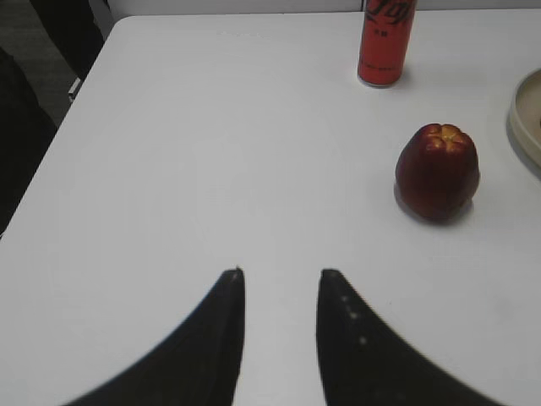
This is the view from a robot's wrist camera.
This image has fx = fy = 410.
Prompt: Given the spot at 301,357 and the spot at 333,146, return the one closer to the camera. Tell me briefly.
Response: Should be the spot at 301,357.

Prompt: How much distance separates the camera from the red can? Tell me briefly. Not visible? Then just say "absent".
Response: Somewhere near 46.6 centimeters.

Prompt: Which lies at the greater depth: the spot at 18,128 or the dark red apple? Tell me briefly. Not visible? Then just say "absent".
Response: Farther: the spot at 18,128

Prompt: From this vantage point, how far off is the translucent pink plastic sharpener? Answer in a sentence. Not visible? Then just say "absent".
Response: absent

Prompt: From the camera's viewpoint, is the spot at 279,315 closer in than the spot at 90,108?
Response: yep

